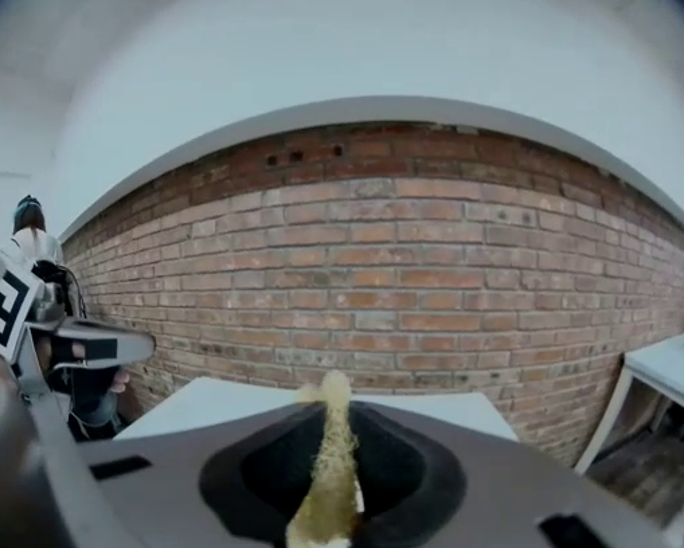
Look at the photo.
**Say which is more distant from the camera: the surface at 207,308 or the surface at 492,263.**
The surface at 207,308.

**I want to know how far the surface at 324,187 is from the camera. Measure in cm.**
About 53.7 cm.

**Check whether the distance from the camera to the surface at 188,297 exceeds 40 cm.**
Yes.

